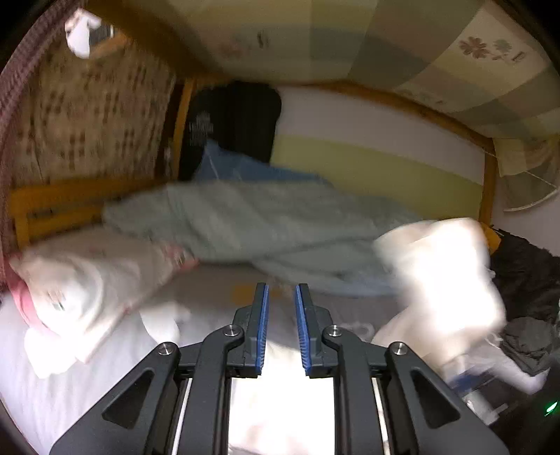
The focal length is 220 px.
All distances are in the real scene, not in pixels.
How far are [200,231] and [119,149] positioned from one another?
0.522 meters

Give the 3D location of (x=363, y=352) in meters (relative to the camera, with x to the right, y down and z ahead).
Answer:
(0.029, 0.040, 0.062)

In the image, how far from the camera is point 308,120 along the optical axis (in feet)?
3.326

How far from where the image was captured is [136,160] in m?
0.798

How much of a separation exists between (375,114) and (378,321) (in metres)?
1.033

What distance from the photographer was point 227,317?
1.461 feet

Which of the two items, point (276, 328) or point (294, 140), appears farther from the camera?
point (294, 140)

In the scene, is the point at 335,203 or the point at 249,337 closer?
the point at 249,337

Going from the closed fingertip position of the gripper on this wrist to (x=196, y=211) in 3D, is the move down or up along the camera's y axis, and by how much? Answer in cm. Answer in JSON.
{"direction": "up", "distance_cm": 11.3}

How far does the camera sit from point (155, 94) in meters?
0.743

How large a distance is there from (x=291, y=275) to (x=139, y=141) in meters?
0.877

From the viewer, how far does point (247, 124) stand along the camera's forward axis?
3.253 ft

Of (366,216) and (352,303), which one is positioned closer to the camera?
(352,303)

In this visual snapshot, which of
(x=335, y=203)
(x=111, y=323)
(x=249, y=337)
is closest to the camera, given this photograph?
(x=249, y=337)

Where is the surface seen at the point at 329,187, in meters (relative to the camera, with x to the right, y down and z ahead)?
(0.217, -0.200, 0.887)

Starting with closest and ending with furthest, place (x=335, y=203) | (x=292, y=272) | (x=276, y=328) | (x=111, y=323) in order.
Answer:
1. (x=111, y=323)
2. (x=276, y=328)
3. (x=292, y=272)
4. (x=335, y=203)

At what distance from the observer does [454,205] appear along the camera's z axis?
3.298 ft

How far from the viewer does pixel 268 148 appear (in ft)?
3.470

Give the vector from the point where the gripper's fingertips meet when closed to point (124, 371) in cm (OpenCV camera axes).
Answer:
(-23.7, 17.7, 8.9)

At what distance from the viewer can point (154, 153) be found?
0.918 m

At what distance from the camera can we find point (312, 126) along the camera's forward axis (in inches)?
40.14

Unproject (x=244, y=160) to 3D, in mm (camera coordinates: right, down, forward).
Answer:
(-171, -376, 1034)

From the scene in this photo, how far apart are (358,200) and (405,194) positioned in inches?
16.24

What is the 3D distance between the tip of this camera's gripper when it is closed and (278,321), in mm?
374

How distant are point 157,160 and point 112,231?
0.546m

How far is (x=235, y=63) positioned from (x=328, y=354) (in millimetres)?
1073

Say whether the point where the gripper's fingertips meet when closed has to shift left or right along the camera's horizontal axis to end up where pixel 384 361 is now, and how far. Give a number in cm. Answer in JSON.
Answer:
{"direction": "right", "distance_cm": 3.9}
